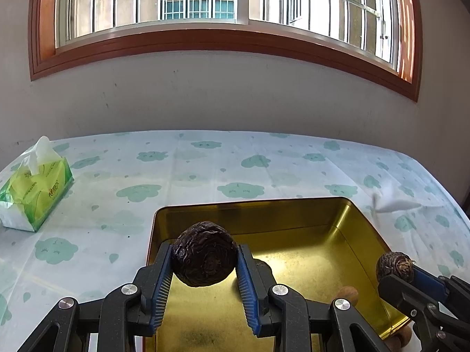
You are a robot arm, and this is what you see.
Does the dark wrinkled round fruit at x=203, y=252 measure less than 0.6 in from side to side?
1) No
2) Yes
1
What is the Euclidean distance between the dark wrinkled round fruit at x=203, y=252 and the gold metal tray at x=319, y=245?
1) 5.2 in
2) 7.5 in
2
Can you tell how far the green tissue pack at x=29, y=195 is from the camera?
1) 1.3 in
2) 4.7 in
3) 8.9 in
4) 2.5 in
3
